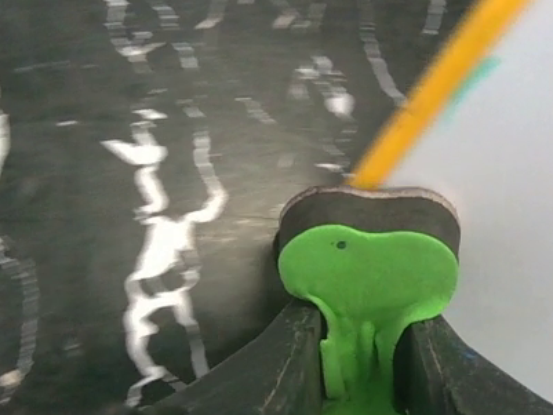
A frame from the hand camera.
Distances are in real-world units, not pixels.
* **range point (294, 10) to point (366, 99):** 3.3 cm
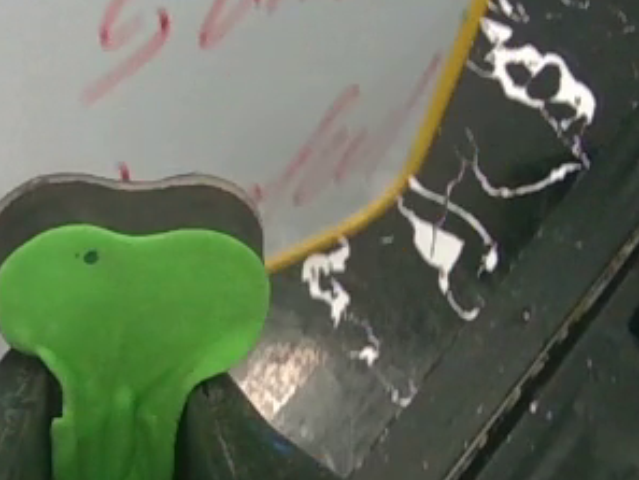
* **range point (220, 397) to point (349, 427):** 19.7 cm
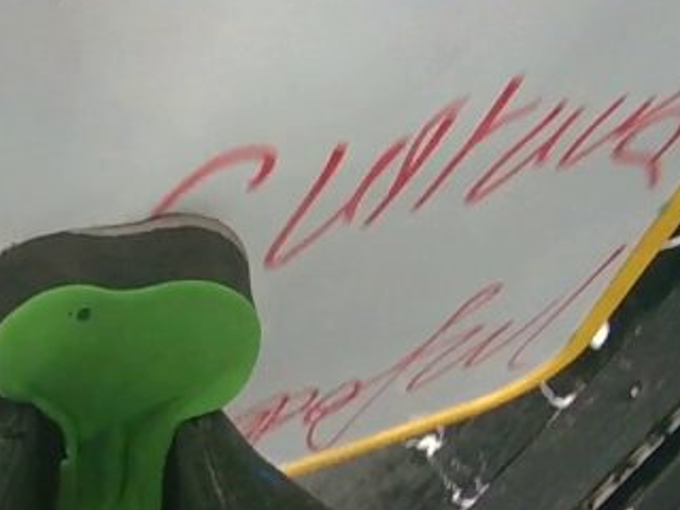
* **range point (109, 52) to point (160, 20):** 0.7 cm
